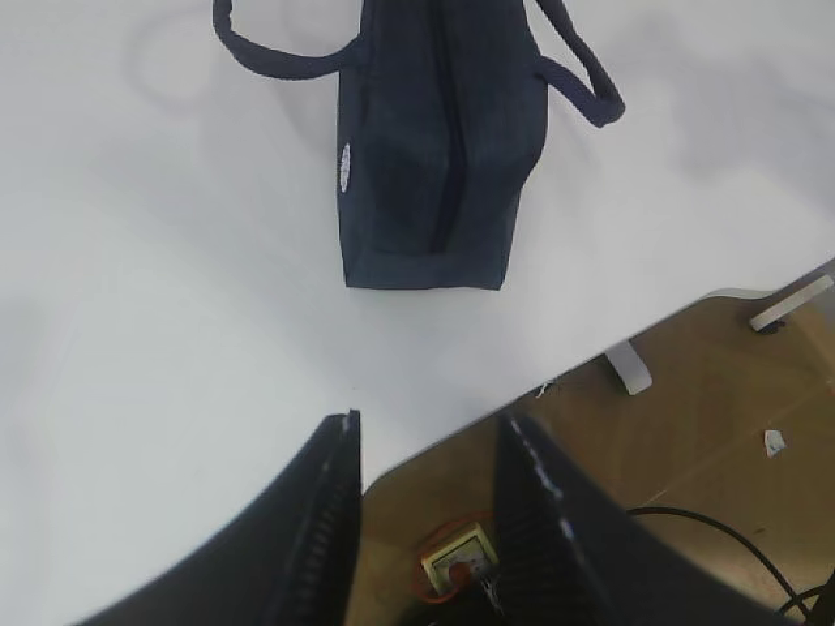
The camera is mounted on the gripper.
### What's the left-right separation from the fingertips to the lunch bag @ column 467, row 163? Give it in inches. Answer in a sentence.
For the fingers to line up with the lunch bag @ column 467, row 163, the hand should shift 0.9 inches right.

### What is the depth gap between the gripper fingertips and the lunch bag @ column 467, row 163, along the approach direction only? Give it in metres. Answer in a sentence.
Along where the gripper points, the separation between its tips and the lunch bag @ column 467, row 163 is 0.256 metres.

